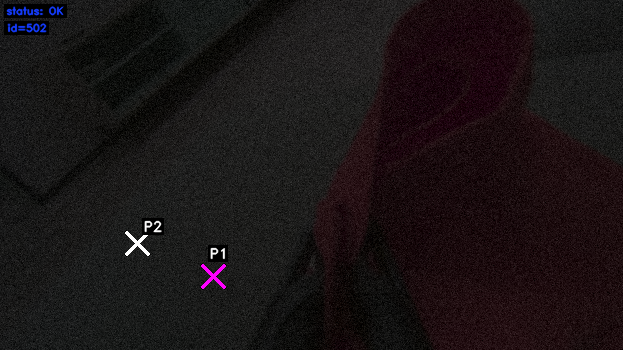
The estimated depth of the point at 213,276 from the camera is 31.6 cm.
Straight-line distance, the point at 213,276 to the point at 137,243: 15.6 cm.
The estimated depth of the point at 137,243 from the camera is 42.9 cm.
